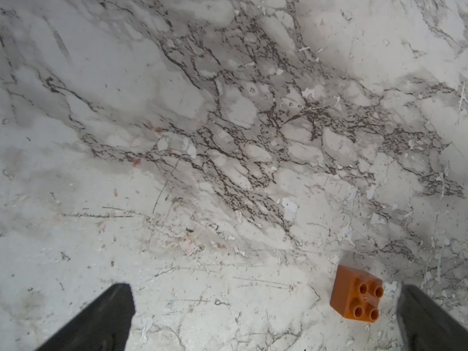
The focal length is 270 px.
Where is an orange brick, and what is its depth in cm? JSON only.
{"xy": [358, 291], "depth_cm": 20.7}
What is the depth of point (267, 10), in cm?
21.5
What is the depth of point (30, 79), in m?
0.158
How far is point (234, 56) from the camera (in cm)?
20.4
